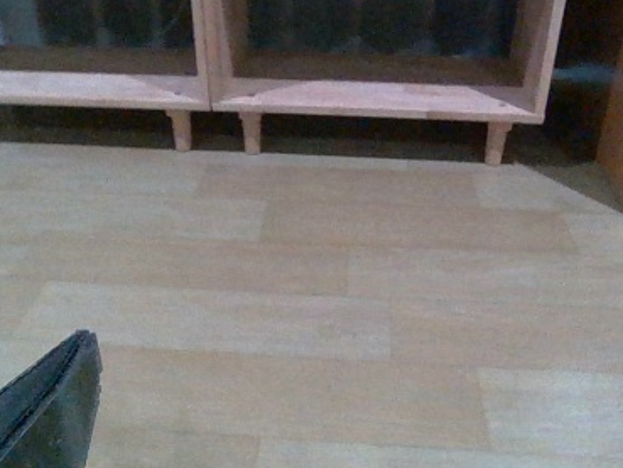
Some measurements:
Estimate depth: the shelf at [203, 88].
Options: 49in | 77in
Answer: 49in
Relative to the camera, is the spot at [350, 435] nearer than the spot at [365, 279]?
Options: Yes | No
Answer: Yes
The spot at [600, 97] or the spot at [66, 448]: which one is farther away from the camera?
Options: the spot at [600, 97] | the spot at [66, 448]
Answer: the spot at [600, 97]
distance from camera to the spot at [34, 308]?
Options: 18in | 9in | 70in | 35in
Answer: 35in
From the camera, how far is the spot at [309, 271]?
Options: 55in | 38in
Answer: 38in
Estimate how far the shelf at [203, 88] lies from the spot at [350, 435] in the physical scene.
Options: 14in | 29in
Answer: 29in
The spot at [309, 271] and the spot at [427, 186]: distance?
Options: 12in | 2in | 6in | 3in
Answer: 12in
